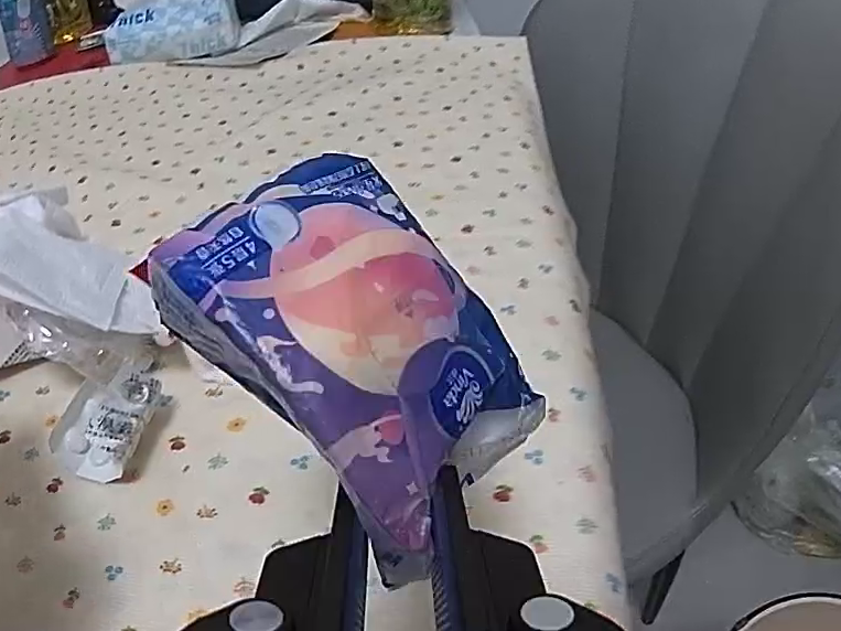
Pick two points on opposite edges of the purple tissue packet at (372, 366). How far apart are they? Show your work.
Actual span ≈ 7.1 cm
Edges: (233, 202), (471, 482)
Apparent span = sqrt((471 - 233)^2 + (482 - 202)^2) = 367 px
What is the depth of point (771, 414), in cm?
48.4
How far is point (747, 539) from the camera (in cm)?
96.2
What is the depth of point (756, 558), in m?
0.933
